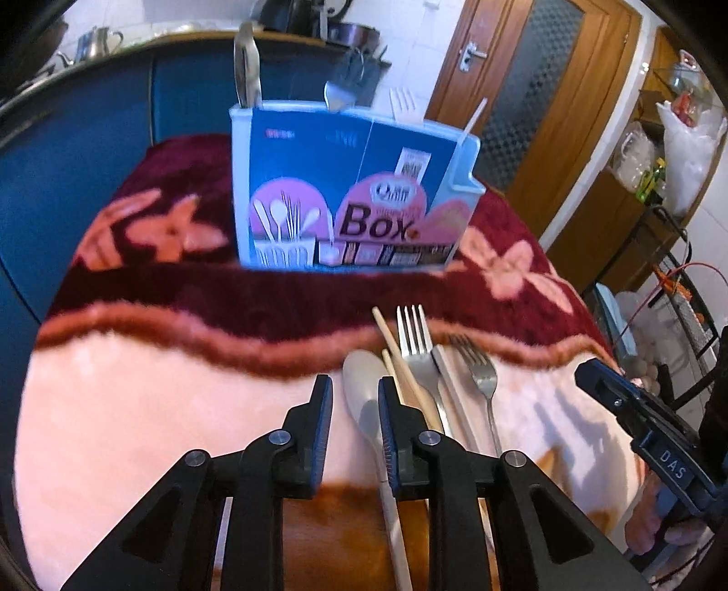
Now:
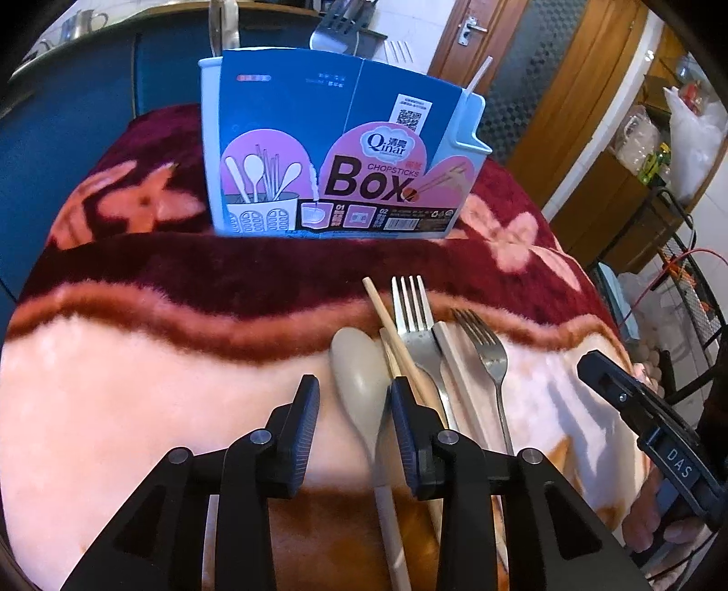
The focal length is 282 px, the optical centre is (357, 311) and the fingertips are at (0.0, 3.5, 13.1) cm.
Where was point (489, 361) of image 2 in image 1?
[481, 379]
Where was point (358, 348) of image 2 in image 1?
[366, 367]
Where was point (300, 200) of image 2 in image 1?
[318, 240]
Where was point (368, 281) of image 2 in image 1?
[376, 310]
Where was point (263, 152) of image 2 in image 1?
[287, 198]
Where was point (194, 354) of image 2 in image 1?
[228, 371]
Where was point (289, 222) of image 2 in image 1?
[308, 258]
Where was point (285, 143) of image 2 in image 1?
[306, 191]
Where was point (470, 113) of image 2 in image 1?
[466, 157]
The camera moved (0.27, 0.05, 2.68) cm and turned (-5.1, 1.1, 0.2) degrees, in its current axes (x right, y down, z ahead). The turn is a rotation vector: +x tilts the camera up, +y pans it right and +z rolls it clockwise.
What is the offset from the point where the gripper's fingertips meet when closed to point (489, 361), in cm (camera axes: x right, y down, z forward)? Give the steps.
Match in image 1: (481, 379)
Lens distortion: small
With the camera's turn undone = (481, 379) rotated by (5.1, -1.1, -0.2) degrees = (473, 352)
Shift in x = 473 − 489 = -16 px
Pixels from centre = 473 − 357 = 116 px
Depth = (focal length × move right − pixels from centre × move ahead) / shift = (282 × 0.27 − 116 × 2.68) / (-16) = (76.14 − 310.88) / (-16) = -234.74 / (-16) = 14.7 cm
Right of the camera ≈ 7.6 cm
Down from the camera ≈ 2.9 cm
From the fingertips = (right, down, depth) − fingertips = (7.6, 2.9, 14.7) − (0.0, 3.5, 13.1) = (7.6, -0.6, 1.6) cm
Would closing now pinch that exact spot? no
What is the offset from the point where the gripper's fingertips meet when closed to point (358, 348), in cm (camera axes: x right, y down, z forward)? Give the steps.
Match in image 1: (366, 367)
Lens distortion: small
With the camera's turn undone = (366, 367) rotated by (5.1, -1.1, -0.2) degrees = (361, 341)
Shift in y = 341 − 348 = -7 px, too small to triangulate
Estimated depth ≈ 13.0 cm
Right of the camera = (x − centre x) × depth / focal length = (358 − 357) × 13.0 / 282 = 0.0 cm
Down from the camera = (y − centre y) × depth / focal length = (348 − 311) × 13.0 / 282 = 1.7 cm
From the fingertips = (right, down, depth) − fingertips = (0.0, 1.7, 13.0) − (0.0, 3.5, 13.1) = (0.0, -1.8, -0.1) cm
Would closing now pinch that exact spot? maybe
